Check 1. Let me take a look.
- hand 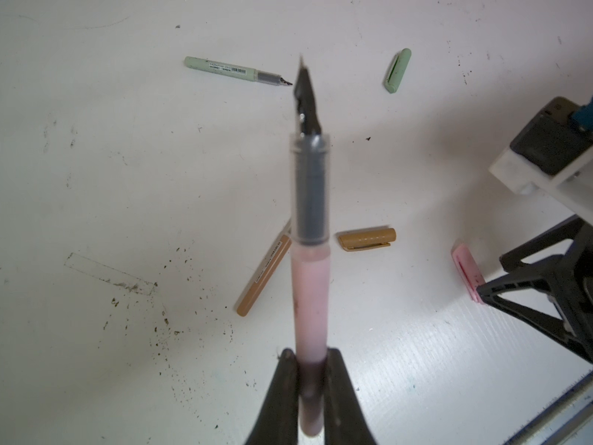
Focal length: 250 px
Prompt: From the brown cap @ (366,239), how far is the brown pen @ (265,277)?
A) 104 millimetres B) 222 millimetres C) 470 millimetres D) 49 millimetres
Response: A) 104 millimetres

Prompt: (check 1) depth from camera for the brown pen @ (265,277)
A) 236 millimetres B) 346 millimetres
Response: A) 236 millimetres

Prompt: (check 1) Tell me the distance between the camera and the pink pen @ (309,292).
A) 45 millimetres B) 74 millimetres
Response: B) 74 millimetres

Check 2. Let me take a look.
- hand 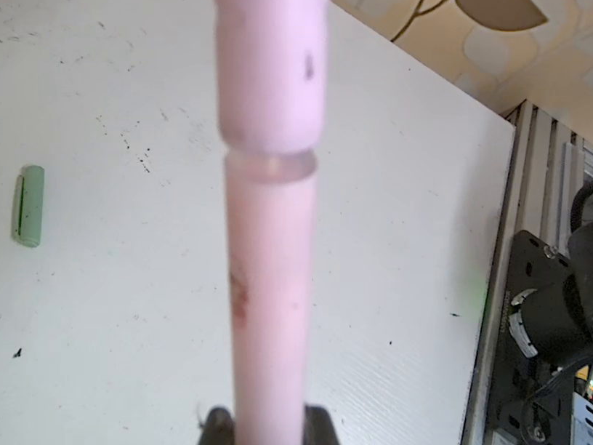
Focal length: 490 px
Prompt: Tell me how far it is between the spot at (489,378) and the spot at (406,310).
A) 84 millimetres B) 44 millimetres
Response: A) 84 millimetres

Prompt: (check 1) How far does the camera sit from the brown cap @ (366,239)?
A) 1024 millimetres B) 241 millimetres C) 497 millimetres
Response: B) 241 millimetres

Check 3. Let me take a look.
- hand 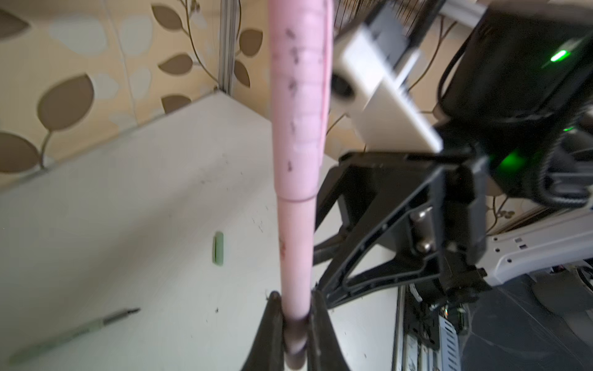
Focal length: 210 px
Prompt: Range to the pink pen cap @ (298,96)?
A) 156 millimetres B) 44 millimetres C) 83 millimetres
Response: B) 44 millimetres

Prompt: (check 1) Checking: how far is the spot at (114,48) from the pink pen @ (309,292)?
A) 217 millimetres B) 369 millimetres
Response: B) 369 millimetres

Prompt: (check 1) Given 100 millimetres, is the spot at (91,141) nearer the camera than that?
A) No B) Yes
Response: A) No

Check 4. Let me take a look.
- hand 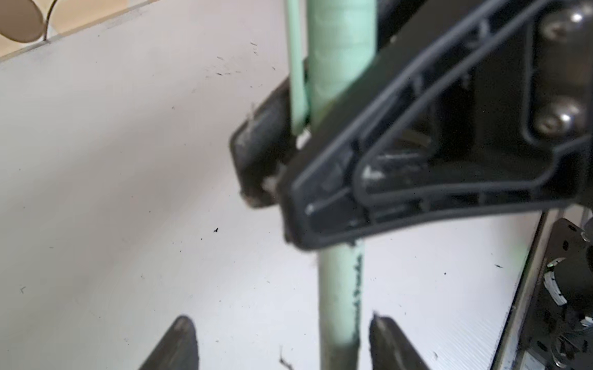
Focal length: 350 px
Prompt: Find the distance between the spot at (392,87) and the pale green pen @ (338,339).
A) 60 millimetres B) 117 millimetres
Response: A) 60 millimetres

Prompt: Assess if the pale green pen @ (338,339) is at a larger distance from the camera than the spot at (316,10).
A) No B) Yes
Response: B) Yes

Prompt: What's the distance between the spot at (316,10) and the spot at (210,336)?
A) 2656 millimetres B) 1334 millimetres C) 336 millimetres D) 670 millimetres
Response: C) 336 millimetres

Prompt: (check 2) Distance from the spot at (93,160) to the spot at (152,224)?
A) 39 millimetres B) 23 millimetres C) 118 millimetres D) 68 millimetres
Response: D) 68 millimetres

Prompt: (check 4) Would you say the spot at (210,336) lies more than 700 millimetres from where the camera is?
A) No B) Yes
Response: A) No

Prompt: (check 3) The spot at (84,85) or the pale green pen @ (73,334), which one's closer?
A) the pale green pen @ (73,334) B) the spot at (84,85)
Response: A) the pale green pen @ (73,334)

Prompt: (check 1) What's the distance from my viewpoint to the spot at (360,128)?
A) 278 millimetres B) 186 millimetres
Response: A) 278 millimetres

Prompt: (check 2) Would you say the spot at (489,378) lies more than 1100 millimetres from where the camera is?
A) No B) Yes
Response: A) No

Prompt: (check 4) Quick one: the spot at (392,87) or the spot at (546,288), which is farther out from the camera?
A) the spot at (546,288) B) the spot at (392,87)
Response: A) the spot at (546,288)

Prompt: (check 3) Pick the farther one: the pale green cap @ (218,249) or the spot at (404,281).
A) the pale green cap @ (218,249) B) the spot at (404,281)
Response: A) the pale green cap @ (218,249)

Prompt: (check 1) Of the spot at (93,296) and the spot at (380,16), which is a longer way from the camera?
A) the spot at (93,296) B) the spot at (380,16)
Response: B) the spot at (380,16)

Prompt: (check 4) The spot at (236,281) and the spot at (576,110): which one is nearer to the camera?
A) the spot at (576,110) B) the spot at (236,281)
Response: A) the spot at (576,110)

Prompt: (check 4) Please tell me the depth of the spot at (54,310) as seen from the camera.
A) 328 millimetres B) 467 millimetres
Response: A) 328 millimetres

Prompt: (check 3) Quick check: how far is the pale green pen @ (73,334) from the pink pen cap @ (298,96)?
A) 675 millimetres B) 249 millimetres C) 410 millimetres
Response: C) 410 millimetres

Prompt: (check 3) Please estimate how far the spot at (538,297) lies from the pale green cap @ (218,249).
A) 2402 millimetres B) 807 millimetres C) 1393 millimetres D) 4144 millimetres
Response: B) 807 millimetres

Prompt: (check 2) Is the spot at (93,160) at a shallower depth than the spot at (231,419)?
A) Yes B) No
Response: B) No

